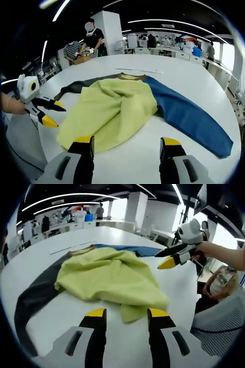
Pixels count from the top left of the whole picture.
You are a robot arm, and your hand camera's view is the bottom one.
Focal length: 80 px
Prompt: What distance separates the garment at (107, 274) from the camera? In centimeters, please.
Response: Maybe 22.3 centimeters.

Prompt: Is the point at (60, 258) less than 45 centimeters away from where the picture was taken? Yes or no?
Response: yes

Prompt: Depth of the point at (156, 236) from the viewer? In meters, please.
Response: Around 1.837 meters.

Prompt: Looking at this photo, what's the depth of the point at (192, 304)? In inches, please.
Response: Its depth is about 6.7 inches.

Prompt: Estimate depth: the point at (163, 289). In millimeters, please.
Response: Roughly 207 millimeters.

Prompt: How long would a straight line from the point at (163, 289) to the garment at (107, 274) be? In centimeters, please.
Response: Looks like 16.1 centimeters.

